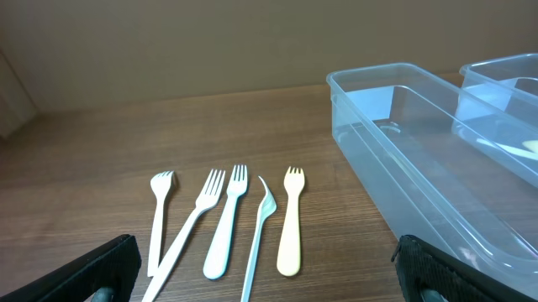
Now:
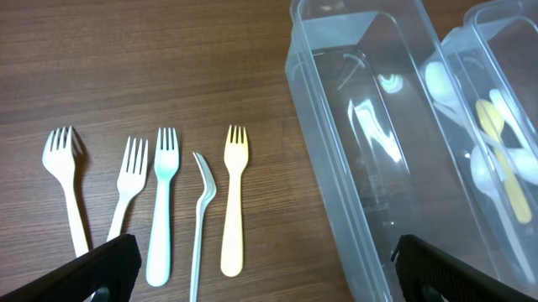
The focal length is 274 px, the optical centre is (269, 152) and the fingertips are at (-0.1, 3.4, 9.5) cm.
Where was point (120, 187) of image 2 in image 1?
[197, 204]
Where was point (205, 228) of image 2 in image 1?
[264, 235]
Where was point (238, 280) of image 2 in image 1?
[295, 284]
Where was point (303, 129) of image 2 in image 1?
[352, 166]
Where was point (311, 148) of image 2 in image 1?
[362, 174]
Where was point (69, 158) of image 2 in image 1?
[168, 181]
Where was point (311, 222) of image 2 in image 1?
[372, 234]
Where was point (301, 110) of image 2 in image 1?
[347, 149]
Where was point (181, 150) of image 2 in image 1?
[249, 182]
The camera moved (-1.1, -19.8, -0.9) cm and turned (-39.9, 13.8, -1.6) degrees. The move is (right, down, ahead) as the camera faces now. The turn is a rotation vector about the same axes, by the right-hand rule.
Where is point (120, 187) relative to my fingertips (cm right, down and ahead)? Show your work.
Same point in image 1: (197, 204)
Lens distortion: small
With the camera's turn undone = (197, 204) rotated by (39.9, -13.8, 1.6) degrees = (103, -12)
Parallax in y = -12 - 187 = -199 px
Pixels from centre = -12 - 152 = -164 px
Depth = (focal length * move down - pixels from centre * move ahead) / parallax = (274 * (-19.8) - (-164) * (-0.9)) / (-199) = (-5425.2 - 147.6) / (-199) = -5572.8 / (-199) = 28.0 cm
Right of the camera ≈ -15.4 cm
Down from the camera ≈ 3.7 cm
From the fingertips = (right, down, depth) - fingertips = (-15.4, 3.7, 28.0) - (-0.1, 3.4, 9.5) = (-15.3, 0.3, 18.5) cm
Is that point where the fingertips would close? no
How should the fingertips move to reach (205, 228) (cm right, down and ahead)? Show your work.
Same point in image 1: (264, 235)
Lens distortion: small
With the camera's turn undone = (264, 235) rotated by (39.9, -13.8, 1.6) degrees = (192, 33)
Parallax in y = 33 - 228 = -195 px
Pixels from centre = 33 - 152 = -119 px
Depth = (focal length * move down - pixels from centre * move ahead) / parallax = (274 * (-19.8) - (-119) * (-0.9)) / (-195) = (-5425.2 - 107.1) / (-195) = -5532.3 / (-195) = 28.4 cm
Right of the camera = (x - centre x) * depth / focal length = (205 - 269) * 28.4 / 274 = -6.6 cm
Down from the camera = (y - centre y) * depth / focal length = (228 - 152) * 28.4 / 274 = 7.9 cm
From the fingertips = (right, down, depth) - fingertips = (-6.6, 7.9, 28.4) - (-0.1, 3.4, 9.5) = (-6.5, 4.5, 18.9) cm
Is that point where the fingertips would close? no
